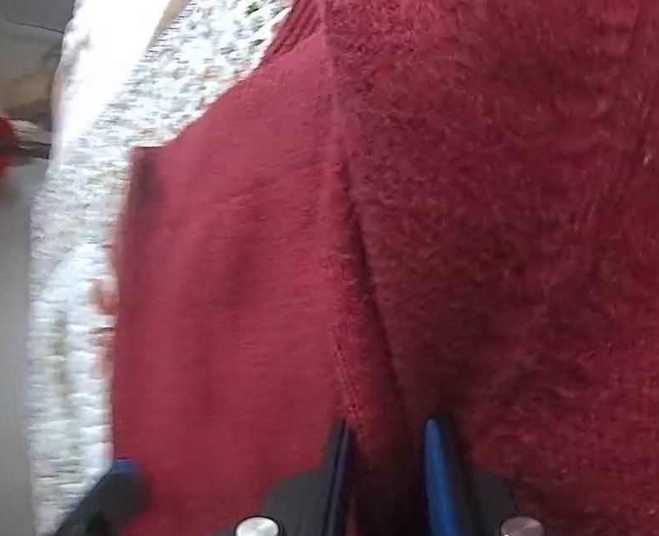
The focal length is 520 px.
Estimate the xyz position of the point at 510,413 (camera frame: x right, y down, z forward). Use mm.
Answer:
(41, 33, 109)

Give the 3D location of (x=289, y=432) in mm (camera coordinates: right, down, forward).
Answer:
(-15, 59, 181)

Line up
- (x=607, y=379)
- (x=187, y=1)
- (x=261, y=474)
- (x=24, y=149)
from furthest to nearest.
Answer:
1. (x=24, y=149)
2. (x=187, y=1)
3. (x=261, y=474)
4. (x=607, y=379)

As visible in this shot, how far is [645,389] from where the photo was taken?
0.097 metres

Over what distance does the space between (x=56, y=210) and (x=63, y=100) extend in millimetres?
259

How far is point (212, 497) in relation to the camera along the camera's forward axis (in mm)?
218

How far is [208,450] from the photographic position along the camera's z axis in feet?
0.732

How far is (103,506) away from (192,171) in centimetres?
17.3

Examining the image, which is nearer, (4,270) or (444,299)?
(444,299)

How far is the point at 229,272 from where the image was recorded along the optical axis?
221mm

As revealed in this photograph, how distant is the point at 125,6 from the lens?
0.551 meters

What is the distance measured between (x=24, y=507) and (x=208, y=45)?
7.262 feet

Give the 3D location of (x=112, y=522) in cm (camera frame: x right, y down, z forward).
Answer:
(-8.4, 9.2, 16.4)

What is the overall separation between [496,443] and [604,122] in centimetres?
7.8

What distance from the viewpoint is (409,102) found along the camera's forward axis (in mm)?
122

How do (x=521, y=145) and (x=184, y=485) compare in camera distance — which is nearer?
(x=521, y=145)

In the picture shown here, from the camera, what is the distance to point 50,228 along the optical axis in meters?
0.642

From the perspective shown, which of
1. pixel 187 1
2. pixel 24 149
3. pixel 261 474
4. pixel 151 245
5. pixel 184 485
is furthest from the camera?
pixel 24 149

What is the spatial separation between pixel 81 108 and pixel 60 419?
40.3 cm

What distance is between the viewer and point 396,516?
4.40 inches

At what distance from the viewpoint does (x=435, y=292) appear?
11.8 cm

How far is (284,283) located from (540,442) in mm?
113

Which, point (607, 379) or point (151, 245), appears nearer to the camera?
point (607, 379)
